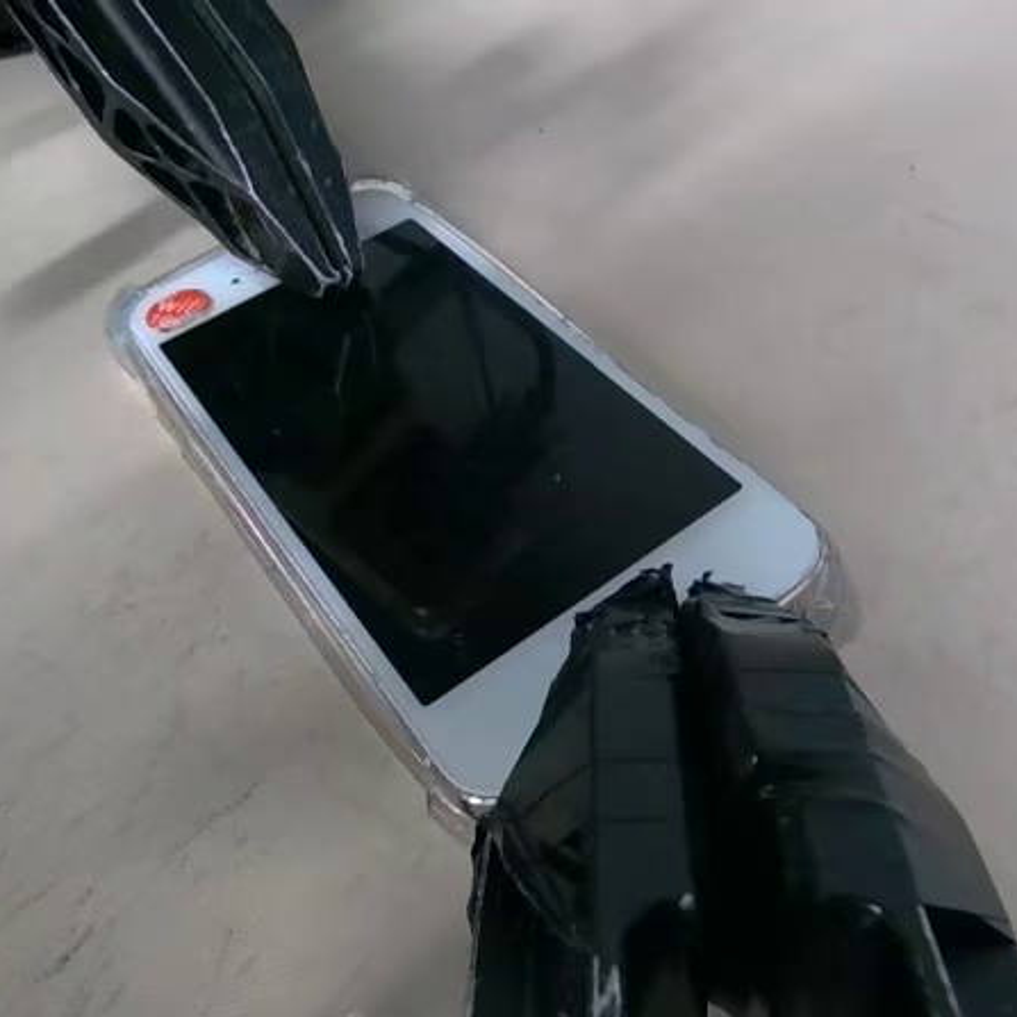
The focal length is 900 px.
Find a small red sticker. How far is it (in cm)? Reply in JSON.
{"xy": [187, 306], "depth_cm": 14.8}
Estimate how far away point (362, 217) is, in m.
0.158
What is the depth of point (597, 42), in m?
0.184
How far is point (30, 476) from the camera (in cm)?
13.2
